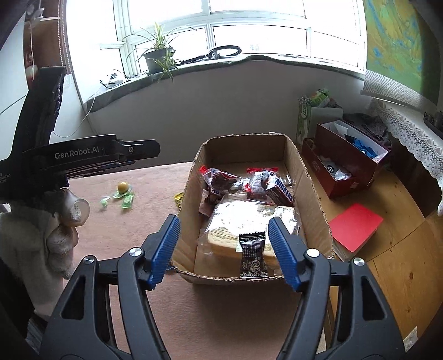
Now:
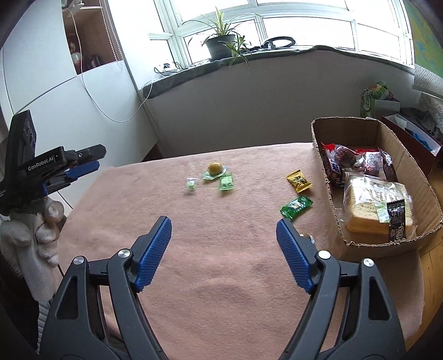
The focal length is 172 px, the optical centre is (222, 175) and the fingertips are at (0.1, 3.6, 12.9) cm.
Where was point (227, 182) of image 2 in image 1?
[127, 201]
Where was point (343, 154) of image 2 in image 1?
[215, 178]
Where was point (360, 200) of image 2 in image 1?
[219, 227]
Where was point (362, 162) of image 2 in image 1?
[239, 185]
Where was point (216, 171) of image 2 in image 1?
[122, 190]
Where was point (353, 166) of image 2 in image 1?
[229, 189]
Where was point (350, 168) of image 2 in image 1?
[227, 191]
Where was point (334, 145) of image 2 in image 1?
[207, 168]
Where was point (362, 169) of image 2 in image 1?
[242, 192]
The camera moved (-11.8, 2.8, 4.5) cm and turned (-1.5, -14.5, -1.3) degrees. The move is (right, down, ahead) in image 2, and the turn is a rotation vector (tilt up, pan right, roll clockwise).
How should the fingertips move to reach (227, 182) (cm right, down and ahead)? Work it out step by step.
Match in image 1: (127, 201)
Lens distortion: too large to triangulate
Depth ≈ 29.9 cm
Right of the camera = (x - centre x) · depth / focal length = (227 - 222) · 29.9 / 172 = 0.9 cm
Down from the camera = (y - centre y) · depth / focal length = (182 - 175) · 29.9 / 172 = 1.2 cm
From the fingertips = (right, down, depth) - fingertips = (0.9, 1.2, 29.9) - (0.1, 3.6, 12.9) = (0.8, -2.4, 17.0) cm
Is that point where the fingertips would close? no
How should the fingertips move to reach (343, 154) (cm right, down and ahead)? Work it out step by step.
Match in image 1: (215, 178)
Lens distortion: too large to triangulate
Depth ≈ 19.4 cm
Right of the camera ≈ 16.9 cm
Down from the camera ≈ -2.8 cm
From the fingertips = (right, down, depth) - fingertips = (16.9, -2.8, 19.4) - (0.1, 3.6, 12.9) = (16.8, -6.4, 6.5) cm
Is that point where the fingertips would close? no
